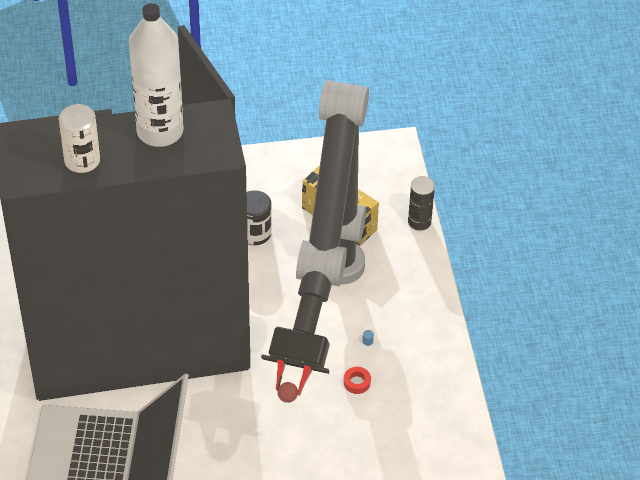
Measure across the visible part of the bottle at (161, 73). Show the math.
True size ~ 8.4 cm
Edges: (132, 76), (179, 72)
Apparent size = sqrt((179 - 132)**2 + (76 - 72)**2) = 47 px
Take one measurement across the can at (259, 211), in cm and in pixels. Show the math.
True size ~ 12.2 cm
Edges: (259, 191), (259, 244)
Apparent size = 244 - 191 = 53 px
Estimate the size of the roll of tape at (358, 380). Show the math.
True size ~ 5.5 cm
Edges: (344, 380), (370, 380)
Apparent size = 370 - 344 = 26 px
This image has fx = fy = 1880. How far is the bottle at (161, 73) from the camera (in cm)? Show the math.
Distance = focal length * true size / apparent size = 1880 * 8.4 / 47 = 336.0 cm
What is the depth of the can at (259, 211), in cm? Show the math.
Distance = focal length * true size / apparent size = 1880 * 12.2 / 53 = 432.8 cm
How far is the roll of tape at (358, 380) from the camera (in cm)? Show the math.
Distance = focal length * true size / apparent size = 1880 * 5.5 / 26 = 397.7 cm
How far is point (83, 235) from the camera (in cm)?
353.2
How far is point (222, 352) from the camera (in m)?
3.906
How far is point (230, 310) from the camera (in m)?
3.799
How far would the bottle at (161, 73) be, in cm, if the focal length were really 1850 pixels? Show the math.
Distance = focal length * true size / apparent size = 1850 * 8.4 / 47 = 330.6 cm
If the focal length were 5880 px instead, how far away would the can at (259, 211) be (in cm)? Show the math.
Distance = focal length * true size / apparent size = 5880 * 12.2 / 53 = 1353.5 cm
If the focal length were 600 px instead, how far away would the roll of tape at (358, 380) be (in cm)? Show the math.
Distance = focal length * true size / apparent size = 600 * 5.5 / 26 = 126.9 cm
